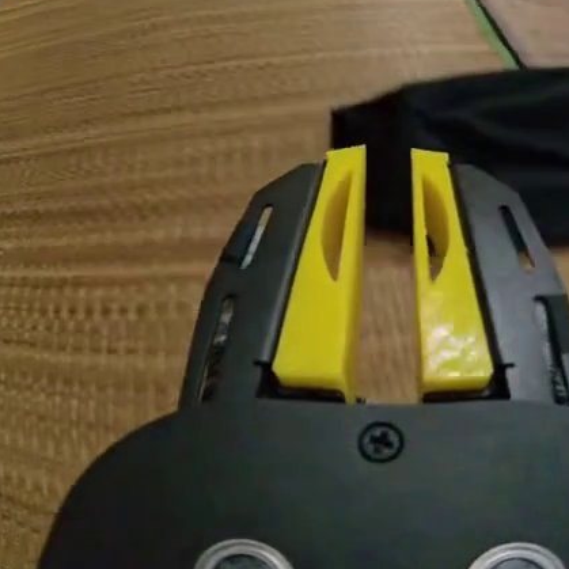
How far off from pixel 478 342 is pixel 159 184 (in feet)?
0.997

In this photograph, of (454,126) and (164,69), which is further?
(164,69)

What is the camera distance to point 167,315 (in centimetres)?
28.0

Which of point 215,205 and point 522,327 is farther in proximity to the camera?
point 215,205

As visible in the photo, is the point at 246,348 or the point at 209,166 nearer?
the point at 246,348

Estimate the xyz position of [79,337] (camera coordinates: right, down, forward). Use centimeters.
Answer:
(-15.6, 4.9, 28.4)

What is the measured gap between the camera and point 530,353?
2.47 inches

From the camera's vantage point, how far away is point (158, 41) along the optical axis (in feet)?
1.302

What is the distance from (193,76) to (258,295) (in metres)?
0.362

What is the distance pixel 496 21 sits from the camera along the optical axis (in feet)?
1.129

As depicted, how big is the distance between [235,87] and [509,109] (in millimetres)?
269

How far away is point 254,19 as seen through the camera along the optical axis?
38.7cm

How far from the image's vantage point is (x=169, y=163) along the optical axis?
1.069ft

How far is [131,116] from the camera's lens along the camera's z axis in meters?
0.355

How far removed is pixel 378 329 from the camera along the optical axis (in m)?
0.253

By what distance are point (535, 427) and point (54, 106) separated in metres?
0.499

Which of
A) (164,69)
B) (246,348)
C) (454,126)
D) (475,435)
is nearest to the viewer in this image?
(475,435)

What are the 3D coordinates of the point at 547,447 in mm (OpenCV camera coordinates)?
(36, 28, 48)

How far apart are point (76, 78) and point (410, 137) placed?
400 mm

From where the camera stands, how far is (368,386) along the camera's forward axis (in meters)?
0.242

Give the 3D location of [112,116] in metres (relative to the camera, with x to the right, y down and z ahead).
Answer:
(-0.188, -0.155, 0.360)

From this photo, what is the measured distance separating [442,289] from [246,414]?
45 mm

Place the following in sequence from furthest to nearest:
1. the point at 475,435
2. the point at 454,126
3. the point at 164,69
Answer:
the point at 164,69 > the point at 454,126 > the point at 475,435
